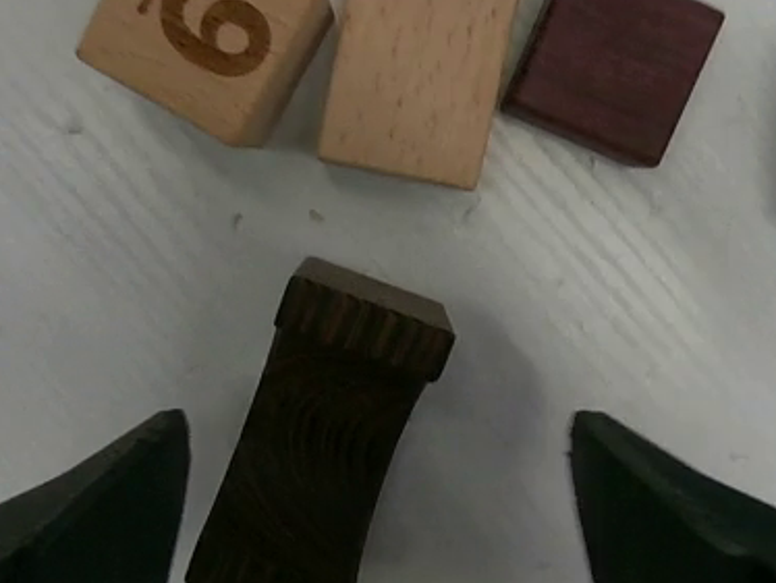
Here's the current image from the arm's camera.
A list of the two items meant to run from right to left was accidentally written left to right. Which item heads that mistaken list, the dark brown block at [617, 50] or the light tan block at [206, 21]?
=> The light tan block.
Where, left or right, would the light tan block at [206, 21] be in a top-bottom flipped copy of the picture?
=> Left.
With pixel x increasing to the right, is the image centre's x minus the dark brown block at [617, 50]'s x-coordinate positive or negative?
=> Negative.
